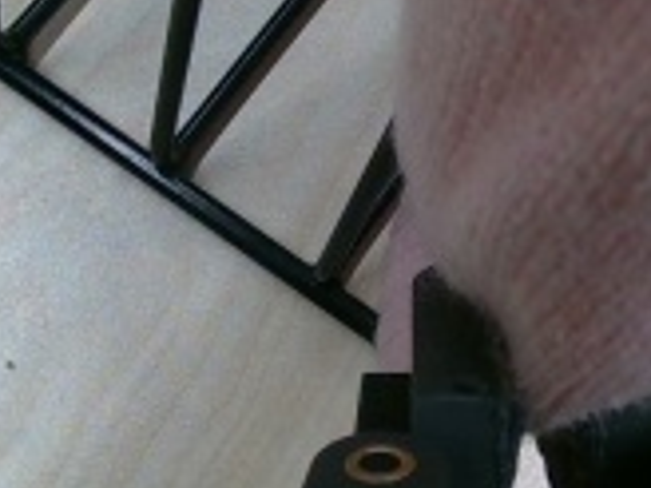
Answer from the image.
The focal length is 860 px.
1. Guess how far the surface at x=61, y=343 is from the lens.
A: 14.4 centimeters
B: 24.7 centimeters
A
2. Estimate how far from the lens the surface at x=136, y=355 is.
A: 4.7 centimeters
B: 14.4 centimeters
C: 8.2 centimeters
B
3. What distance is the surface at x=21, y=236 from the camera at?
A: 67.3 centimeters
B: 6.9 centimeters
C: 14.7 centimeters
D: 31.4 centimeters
C
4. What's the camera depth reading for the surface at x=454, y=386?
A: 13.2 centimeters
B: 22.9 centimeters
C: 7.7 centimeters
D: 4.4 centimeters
C
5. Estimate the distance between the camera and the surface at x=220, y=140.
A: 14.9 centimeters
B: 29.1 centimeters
A
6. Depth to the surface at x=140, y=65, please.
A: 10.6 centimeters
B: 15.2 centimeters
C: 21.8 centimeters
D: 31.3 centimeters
B
